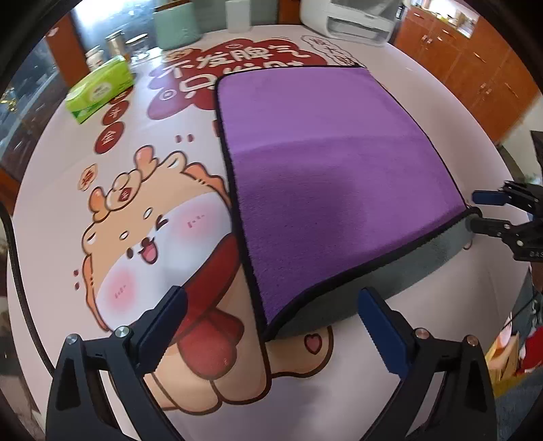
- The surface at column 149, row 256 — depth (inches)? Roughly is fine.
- 6 in.
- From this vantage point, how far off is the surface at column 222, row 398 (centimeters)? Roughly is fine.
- 12 cm.
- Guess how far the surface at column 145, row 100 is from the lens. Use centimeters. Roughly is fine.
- 24 cm.
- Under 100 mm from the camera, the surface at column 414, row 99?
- No.
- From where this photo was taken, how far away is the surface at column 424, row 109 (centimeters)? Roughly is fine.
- 26 cm.
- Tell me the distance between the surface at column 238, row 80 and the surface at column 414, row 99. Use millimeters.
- 332 mm.
